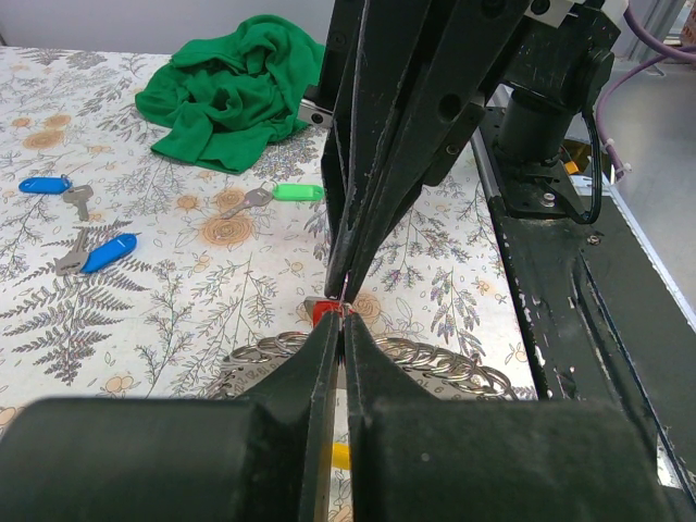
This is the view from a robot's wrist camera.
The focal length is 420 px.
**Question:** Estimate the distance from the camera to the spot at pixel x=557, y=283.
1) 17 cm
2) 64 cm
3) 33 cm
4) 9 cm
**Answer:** 3

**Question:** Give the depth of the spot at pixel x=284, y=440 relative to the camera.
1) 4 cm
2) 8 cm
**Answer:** 1

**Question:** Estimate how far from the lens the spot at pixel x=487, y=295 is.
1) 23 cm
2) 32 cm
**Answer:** 2

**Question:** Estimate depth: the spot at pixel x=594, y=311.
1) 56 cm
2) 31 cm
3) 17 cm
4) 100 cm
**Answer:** 2

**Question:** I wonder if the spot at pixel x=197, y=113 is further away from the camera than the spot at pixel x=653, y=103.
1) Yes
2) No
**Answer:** 2

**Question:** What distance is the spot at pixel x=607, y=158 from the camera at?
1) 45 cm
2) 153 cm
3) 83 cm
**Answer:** 1

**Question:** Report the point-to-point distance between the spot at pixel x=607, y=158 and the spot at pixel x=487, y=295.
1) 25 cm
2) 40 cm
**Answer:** 1

